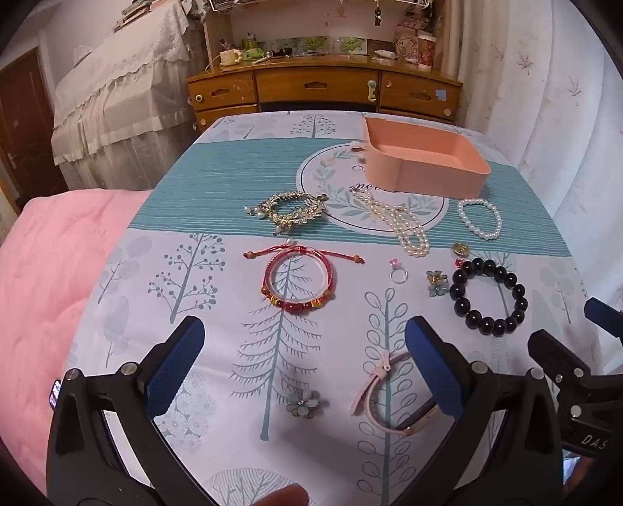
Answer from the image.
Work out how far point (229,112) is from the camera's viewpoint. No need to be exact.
Its depth is about 93 cm.
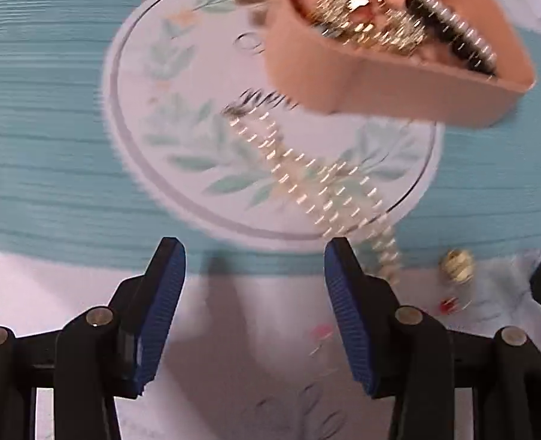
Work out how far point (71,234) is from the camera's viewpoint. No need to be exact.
Its depth is about 15 cm.
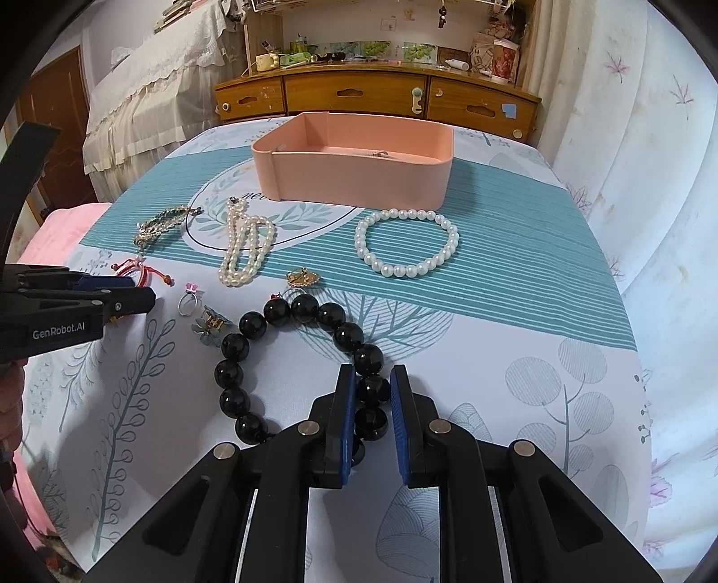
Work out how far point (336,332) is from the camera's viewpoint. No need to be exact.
Its depth is about 14 cm.
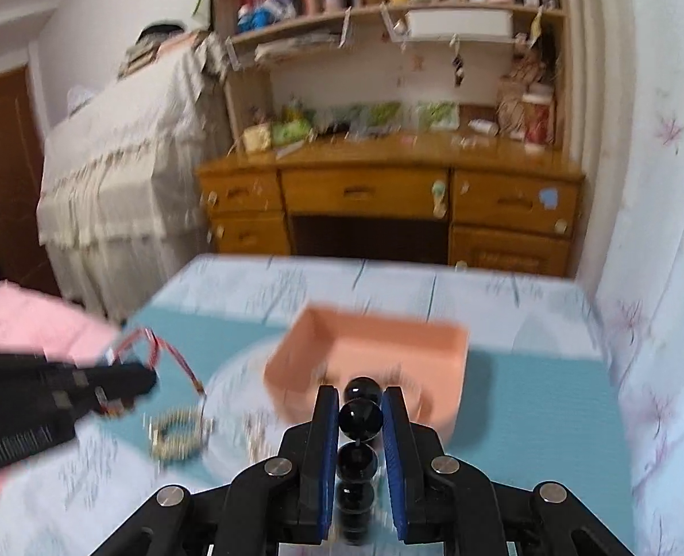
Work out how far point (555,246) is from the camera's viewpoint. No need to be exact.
Its depth is about 84 cm.
